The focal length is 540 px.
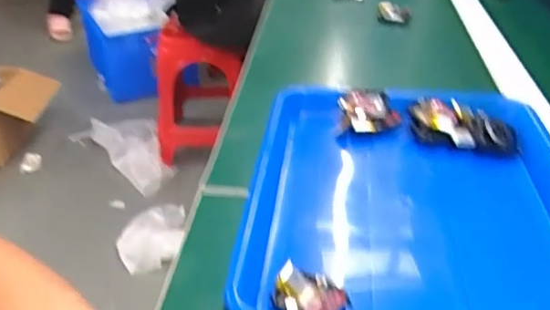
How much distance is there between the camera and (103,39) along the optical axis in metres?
2.099

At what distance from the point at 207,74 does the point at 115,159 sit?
65.1 cm

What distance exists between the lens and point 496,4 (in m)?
1.036

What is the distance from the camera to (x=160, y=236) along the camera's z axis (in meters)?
1.446

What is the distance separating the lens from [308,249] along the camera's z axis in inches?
17.28

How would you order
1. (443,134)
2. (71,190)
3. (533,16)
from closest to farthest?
(443,134) → (533,16) → (71,190)

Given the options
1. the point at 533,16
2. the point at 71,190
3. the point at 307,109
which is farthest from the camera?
the point at 71,190

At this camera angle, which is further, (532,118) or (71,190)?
(71,190)

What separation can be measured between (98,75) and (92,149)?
18.13 inches

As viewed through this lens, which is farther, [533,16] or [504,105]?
[533,16]

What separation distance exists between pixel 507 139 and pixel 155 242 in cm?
110.2

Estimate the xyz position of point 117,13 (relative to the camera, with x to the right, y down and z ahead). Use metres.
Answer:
(-0.670, -0.596, 2.230)

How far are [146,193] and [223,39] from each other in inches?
21.21

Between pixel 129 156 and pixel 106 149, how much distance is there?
0.408 ft

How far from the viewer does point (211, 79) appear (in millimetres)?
2276

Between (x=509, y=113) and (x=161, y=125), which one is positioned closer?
(x=509, y=113)

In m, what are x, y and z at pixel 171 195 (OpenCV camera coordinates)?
(-0.321, 0.124, 1.608)

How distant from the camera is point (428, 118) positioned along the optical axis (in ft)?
1.767

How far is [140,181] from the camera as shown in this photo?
1685 mm

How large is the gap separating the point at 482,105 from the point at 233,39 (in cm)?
104.1

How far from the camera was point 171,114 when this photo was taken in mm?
1810

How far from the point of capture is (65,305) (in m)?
0.272

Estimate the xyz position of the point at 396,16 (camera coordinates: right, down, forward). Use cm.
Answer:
(18.5, -21.6, 88.7)
